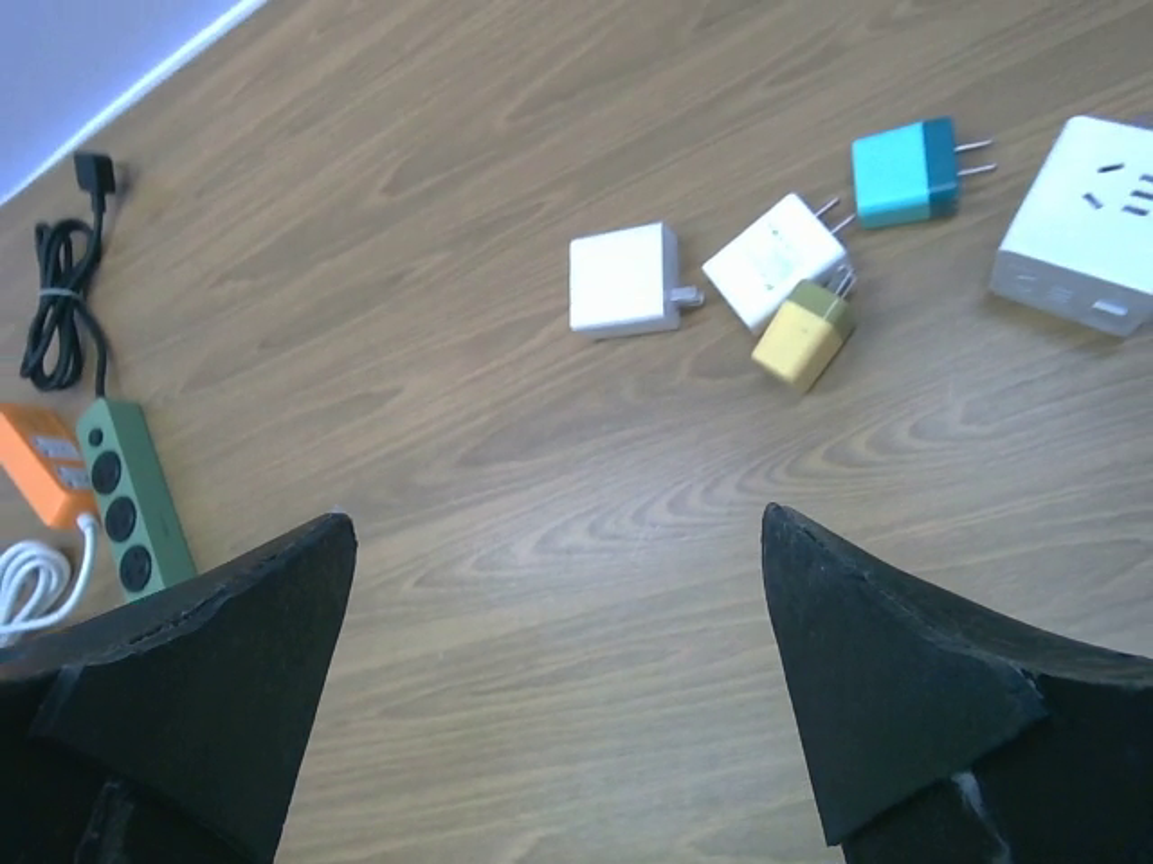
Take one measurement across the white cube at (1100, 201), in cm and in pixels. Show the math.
Real size ≈ 7.8 cm
Endpoints: (1064, 318), (1124, 125)
Apparent size = √((1124 − 1064)² + (318 − 125)²) = 202 px
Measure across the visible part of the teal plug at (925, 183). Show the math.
Real size ≈ 4.5 cm
Endpoints: (915, 123), (931, 217)
Apparent size = √((931 − 915)² + (217 − 123)²) = 95 px
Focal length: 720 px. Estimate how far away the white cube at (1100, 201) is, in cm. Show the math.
Distance = focal length × real size / apparent size = 720 × 7.8 / 202 = 27.8 cm
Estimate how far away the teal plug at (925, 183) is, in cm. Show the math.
Distance = focal length × real size / apparent size = 720 × 4.5 / 95 = 34.1 cm
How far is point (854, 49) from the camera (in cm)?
38.1
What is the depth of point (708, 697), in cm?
36.8
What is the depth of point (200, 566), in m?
0.544
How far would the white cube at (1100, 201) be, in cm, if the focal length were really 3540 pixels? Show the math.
Distance = focal length × real size / apparent size = 3540 × 7.8 / 202 = 136.7 cm
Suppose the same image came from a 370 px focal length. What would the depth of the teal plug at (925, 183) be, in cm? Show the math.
Distance = focal length × real size / apparent size = 370 × 4.5 / 95 = 17.5 cm
